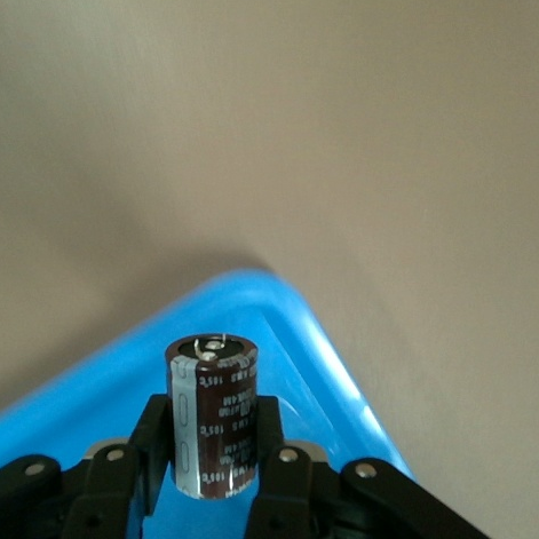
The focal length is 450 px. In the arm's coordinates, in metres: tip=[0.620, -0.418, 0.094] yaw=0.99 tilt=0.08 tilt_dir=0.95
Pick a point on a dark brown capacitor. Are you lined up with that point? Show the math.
Dark brown capacitor: pixel (212, 411)
Going straight down, the gripper lands at: (212, 436)
Gap right in the image ~ 0.000 m
Gap up in the image ~ 0.022 m
Image right, in the arm's axes = (cos(yaw), sin(yaw)) = (cos(0.99), sin(0.99)) = (0.549, 0.836)
Image up, in the arm's axes = (-sin(yaw), cos(yaw)) = (-0.836, 0.549)
Move = gap right * image right + gap up * image up = 0.000 * (0.549, 0.836) + 0.022 * (-0.836, 0.549) = (-0.018, 0.012) m
Goal = tip + move = (0.620, -0.418) + (-0.018, 0.012) = (0.602, -0.406) m
Length of the move = sqrt((-0.018)**2 + 0.012**2) = 0.022 m
Lined up (within 0.02 m)? 0.022 >= 0.02, so no
